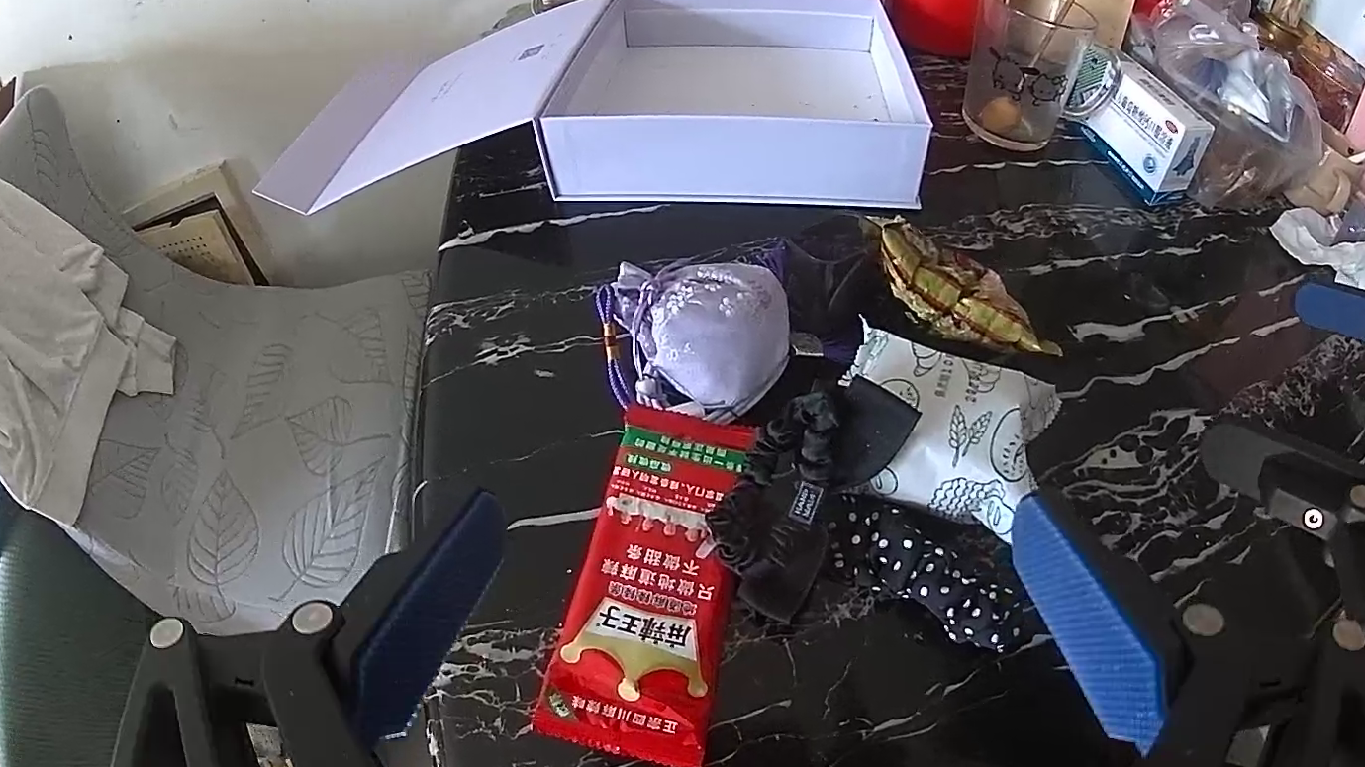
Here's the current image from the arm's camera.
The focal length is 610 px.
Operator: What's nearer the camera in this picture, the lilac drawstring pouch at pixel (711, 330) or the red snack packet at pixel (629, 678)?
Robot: the red snack packet
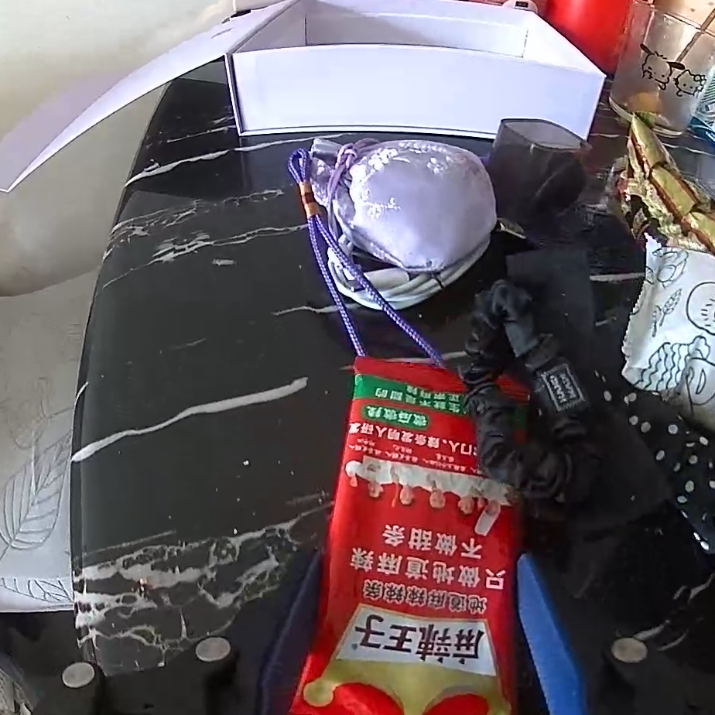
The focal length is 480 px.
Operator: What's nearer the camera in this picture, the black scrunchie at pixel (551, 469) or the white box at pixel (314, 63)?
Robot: the black scrunchie
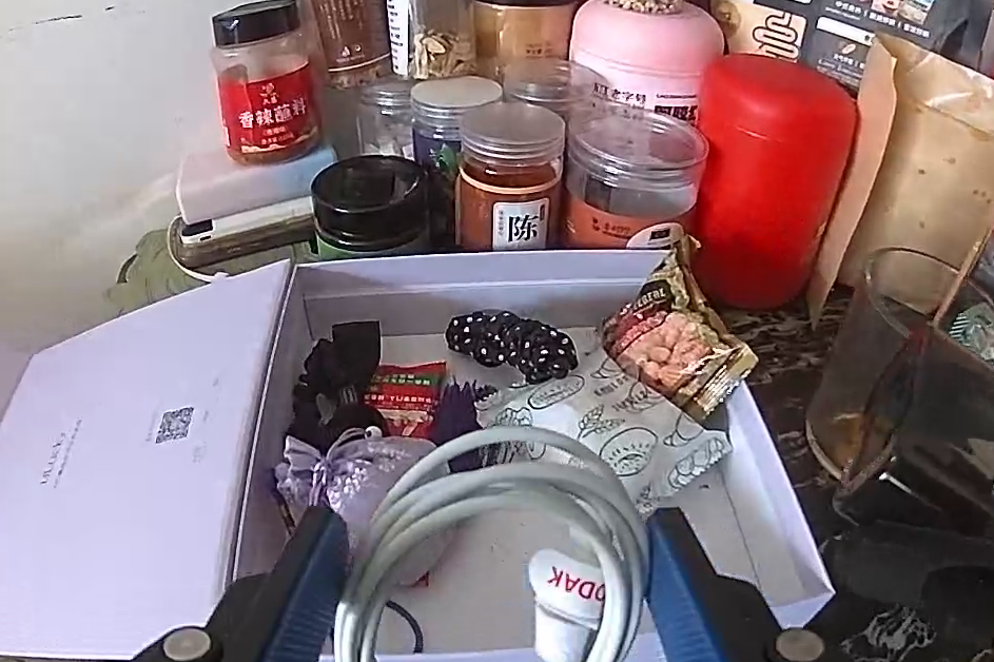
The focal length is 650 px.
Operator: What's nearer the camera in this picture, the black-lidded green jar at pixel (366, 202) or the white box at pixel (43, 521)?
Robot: the white box
